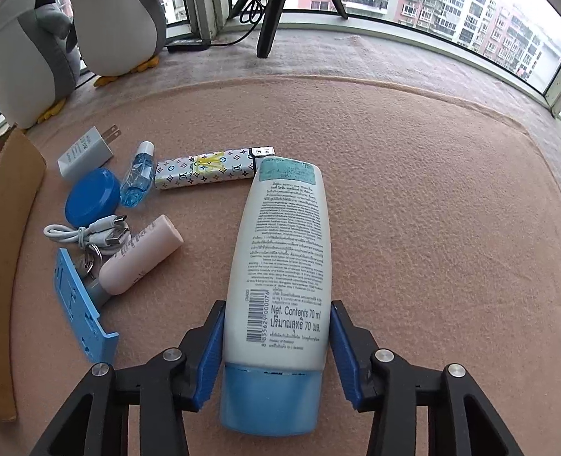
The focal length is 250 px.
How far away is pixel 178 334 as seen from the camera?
115mm

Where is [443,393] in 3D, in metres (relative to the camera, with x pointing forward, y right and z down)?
(0.055, 0.053, 0.052)

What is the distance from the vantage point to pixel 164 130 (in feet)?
0.61

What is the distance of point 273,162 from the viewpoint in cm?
13.8

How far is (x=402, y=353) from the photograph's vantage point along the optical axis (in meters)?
0.11

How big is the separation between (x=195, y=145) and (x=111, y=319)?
0.439ft

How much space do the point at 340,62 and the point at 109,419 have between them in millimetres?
345

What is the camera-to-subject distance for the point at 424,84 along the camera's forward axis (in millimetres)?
239

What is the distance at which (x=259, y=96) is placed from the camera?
0.664 feet

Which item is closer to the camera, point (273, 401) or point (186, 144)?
point (273, 401)

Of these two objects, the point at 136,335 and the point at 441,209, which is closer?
the point at 136,335

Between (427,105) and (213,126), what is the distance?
21.6 cm

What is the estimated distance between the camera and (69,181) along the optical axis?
0.15 metres

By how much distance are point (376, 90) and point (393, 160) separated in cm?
10.3

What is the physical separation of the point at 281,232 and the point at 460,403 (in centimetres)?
9.8

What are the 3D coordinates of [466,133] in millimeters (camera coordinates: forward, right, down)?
(196, 192, -101)

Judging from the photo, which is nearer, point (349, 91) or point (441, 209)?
point (441, 209)

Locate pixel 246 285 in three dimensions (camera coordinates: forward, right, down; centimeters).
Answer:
(10.2, -1.4, 2.4)

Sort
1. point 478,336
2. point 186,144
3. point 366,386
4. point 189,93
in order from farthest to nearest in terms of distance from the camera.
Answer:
point 189,93 → point 186,144 → point 478,336 → point 366,386

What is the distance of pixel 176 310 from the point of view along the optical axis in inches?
4.76

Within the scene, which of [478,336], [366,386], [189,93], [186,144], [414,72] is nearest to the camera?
[366,386]

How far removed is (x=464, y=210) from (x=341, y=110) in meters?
0.13

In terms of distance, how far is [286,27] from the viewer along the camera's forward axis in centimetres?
30.1
